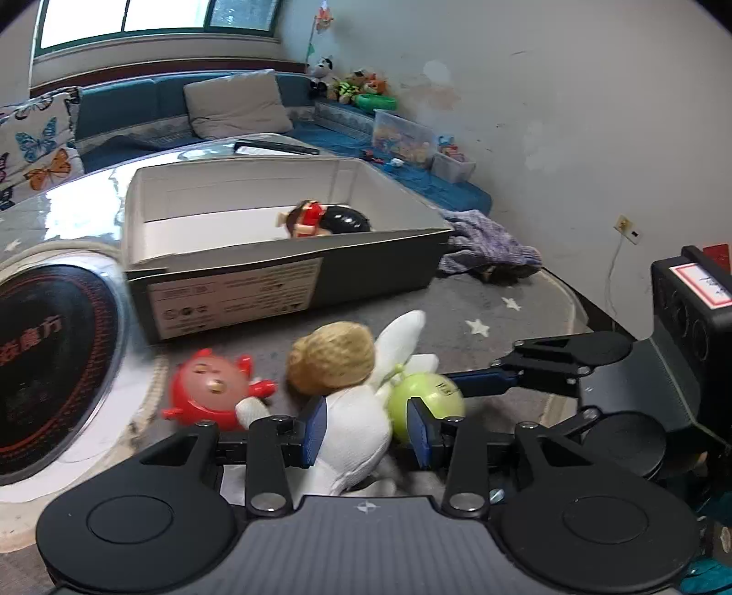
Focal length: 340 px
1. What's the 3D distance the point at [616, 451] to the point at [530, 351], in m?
0.107
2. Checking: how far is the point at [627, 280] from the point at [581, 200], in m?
0.528
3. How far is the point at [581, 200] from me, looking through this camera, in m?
1.520
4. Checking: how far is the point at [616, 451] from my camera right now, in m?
0.110
